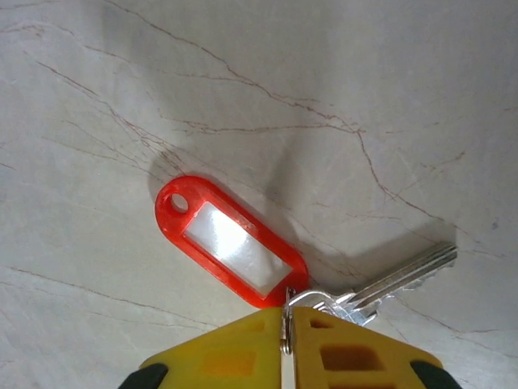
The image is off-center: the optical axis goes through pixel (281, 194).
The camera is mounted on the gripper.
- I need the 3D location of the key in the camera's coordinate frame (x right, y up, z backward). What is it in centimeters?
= (2.1, -3.1, -9.7)
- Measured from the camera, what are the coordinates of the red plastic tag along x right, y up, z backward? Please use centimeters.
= (-2.0, -1.0, -9.8)
